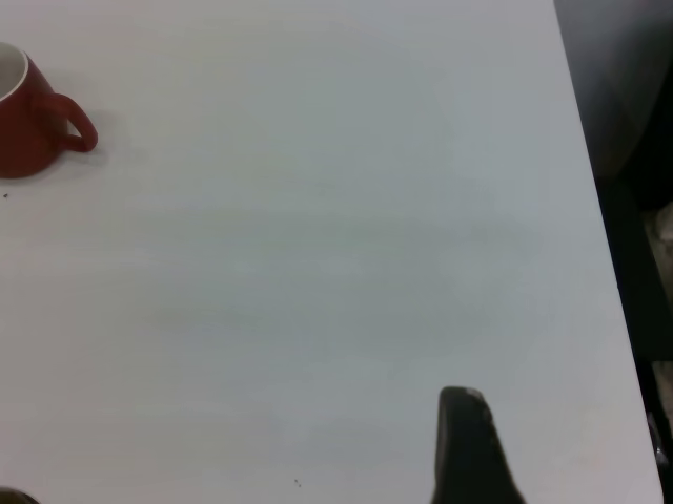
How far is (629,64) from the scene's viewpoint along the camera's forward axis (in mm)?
1026

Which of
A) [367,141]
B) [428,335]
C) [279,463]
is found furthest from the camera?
[367,141]

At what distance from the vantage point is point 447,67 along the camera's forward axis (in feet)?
2.088

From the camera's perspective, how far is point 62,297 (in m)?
0.516

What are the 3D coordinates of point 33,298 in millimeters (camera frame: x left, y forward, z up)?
(238, 516, -33)

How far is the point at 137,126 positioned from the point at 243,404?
288mm

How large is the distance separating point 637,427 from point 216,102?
45.4cm

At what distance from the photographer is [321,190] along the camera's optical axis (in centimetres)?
56.6

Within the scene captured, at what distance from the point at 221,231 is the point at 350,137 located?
0.152 meters

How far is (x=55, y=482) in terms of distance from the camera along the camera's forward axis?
449 mm

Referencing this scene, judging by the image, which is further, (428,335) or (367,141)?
(367,141)

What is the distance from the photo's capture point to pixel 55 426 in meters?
0.467

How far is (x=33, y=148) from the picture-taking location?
0.543 meters

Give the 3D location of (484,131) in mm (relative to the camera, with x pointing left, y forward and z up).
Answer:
(-143, 598, 117)

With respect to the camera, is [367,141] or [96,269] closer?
[96,269]

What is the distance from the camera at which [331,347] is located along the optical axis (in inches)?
19.54

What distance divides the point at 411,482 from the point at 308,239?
0.689 feet

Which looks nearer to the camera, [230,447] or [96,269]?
[230,447]

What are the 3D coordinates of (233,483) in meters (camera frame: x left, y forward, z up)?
(0.067, 0.448, -0.158)

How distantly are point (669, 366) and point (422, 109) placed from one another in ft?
1.819

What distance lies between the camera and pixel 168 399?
1.564 feet

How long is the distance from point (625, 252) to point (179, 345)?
0.643 meters

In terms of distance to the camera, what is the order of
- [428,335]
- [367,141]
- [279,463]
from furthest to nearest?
1. [367,141]
2. [428,335]
3. [279,463]
